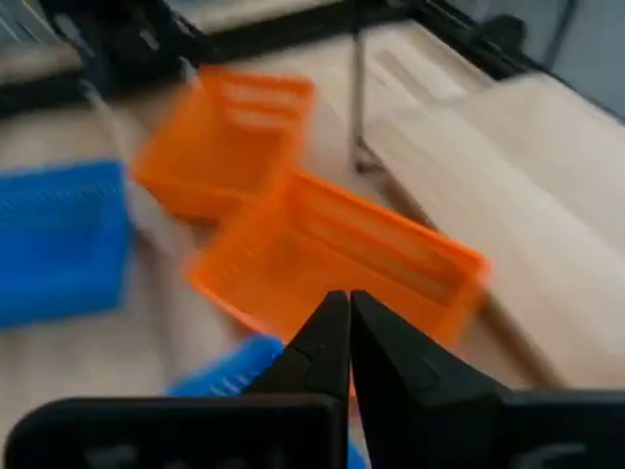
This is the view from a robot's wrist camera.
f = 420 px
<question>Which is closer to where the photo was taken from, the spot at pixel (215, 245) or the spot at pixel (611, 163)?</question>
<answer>the spot at pixel (215, 245)</answer>
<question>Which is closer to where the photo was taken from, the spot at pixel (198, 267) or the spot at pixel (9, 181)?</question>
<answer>the spot at pixel (198, 267)</answer>
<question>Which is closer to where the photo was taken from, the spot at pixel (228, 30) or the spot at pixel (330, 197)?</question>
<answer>the spot at pixel (330, 197)</answer>
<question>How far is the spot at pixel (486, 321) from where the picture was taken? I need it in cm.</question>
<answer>around 28.3 centimeters</answer>
